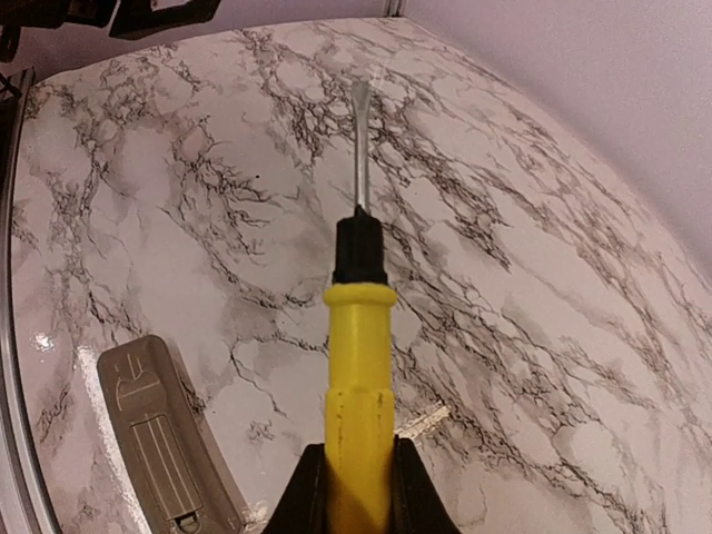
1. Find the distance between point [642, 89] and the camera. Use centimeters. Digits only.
39.4
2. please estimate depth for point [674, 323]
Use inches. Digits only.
12.3
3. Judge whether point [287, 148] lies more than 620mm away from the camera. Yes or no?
No
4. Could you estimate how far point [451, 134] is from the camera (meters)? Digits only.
0.423
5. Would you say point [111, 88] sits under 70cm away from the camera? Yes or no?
Yes
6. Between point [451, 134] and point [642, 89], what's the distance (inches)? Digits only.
12.4
